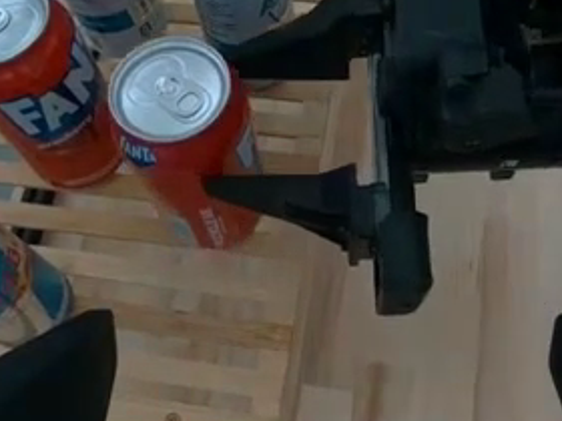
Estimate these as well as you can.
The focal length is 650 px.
<question>What's the distance from my viewpoint to point x=279, y=53 in centimetres?</question>
<answer>31.4 cm.</answer>
<question>does point x=81, y=47 exceed 10 cm in distance from the camera</question>
<answer>Yes.</answer>
<question>Is point x=115, y=185 nearer the camera than point x=512, y=91, or is it the reverse?</question>
<answer>Point x=512, y=91.</answer>
<question>What's the z-distance of point x=255, y=389 from the camera in centimetres?</question>
<answer>34.9 cm.</answer>
<question>Measure the straight-line distance from point x=306, y=237 to point x=512, y=91. Report lengths in centimetres.</question>
<answer>17.2 cm.</answer>
